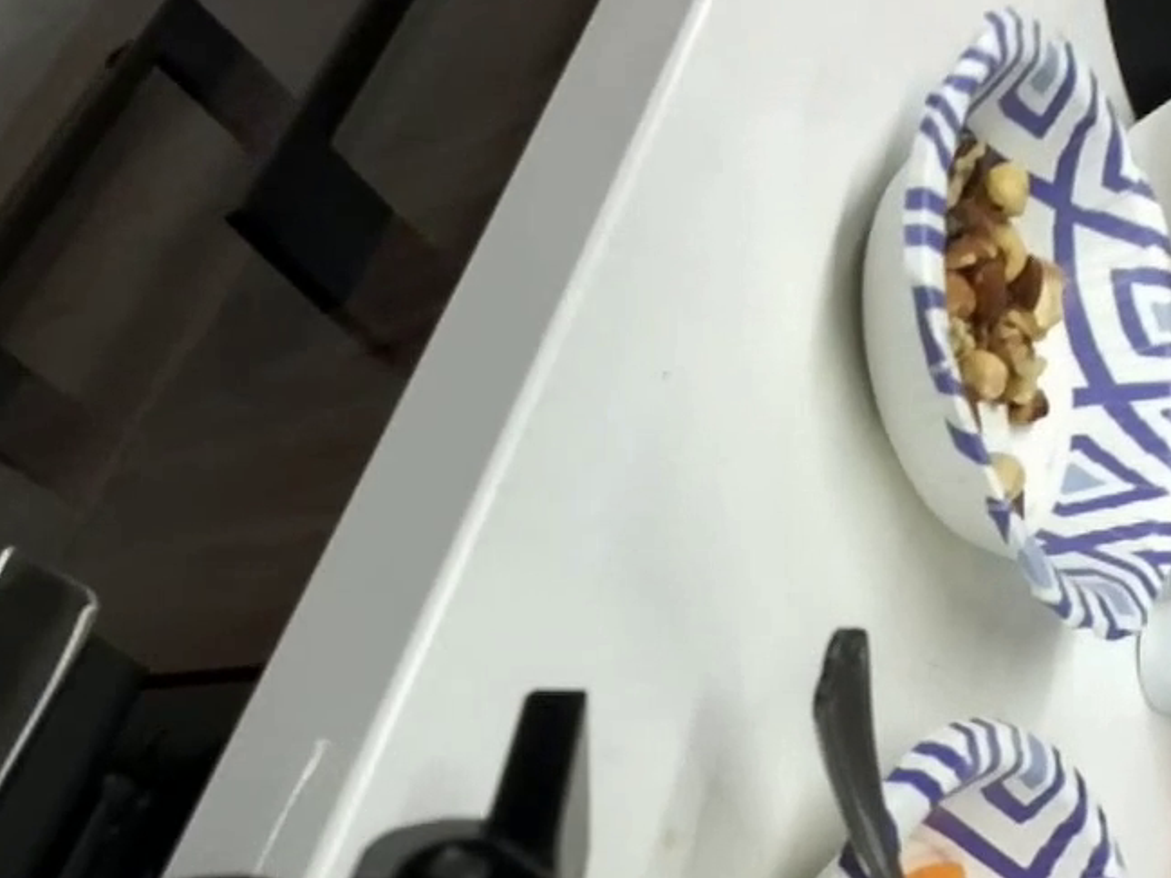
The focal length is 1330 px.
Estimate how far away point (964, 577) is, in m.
0.348
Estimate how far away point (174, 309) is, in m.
0.436
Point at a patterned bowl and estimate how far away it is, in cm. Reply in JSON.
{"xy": [1088, 535], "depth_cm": 36.0}
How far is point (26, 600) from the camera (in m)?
0.214
